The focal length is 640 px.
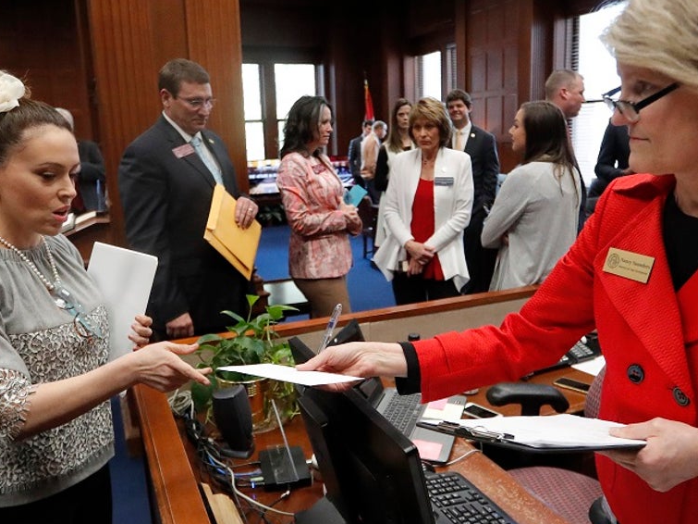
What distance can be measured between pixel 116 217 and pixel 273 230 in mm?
6314

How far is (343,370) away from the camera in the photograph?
117 centimetres

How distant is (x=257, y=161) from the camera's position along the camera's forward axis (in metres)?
10.2

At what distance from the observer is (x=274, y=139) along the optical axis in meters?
10.7

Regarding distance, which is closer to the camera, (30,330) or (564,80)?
(30,330)

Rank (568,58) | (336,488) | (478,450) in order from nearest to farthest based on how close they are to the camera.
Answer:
(336,488)
(478,450)
(568,58)

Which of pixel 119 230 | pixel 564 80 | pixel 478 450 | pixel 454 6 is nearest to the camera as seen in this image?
pixel 478 450

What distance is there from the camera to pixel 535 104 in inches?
113

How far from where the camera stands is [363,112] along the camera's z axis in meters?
10.7

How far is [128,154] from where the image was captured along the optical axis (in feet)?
8.21

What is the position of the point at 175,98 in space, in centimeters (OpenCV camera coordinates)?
(-68, -64, 253)

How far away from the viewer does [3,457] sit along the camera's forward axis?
1298 millimetres

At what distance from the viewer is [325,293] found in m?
3.22

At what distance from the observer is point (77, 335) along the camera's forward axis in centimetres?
140

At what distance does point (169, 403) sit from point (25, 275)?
0.60 metres

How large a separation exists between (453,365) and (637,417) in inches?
13.3

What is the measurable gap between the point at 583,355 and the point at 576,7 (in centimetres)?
569

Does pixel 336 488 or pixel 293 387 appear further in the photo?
pixel 293 387

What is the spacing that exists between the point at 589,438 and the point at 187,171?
82.5 inches

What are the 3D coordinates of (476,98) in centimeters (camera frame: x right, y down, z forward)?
(165, -210, 816)

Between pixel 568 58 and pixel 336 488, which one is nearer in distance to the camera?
pixel 336 488

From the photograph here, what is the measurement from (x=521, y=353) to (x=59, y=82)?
29.4 ft

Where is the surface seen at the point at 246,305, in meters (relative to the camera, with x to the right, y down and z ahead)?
(-0.47, 0.20, 2.95)
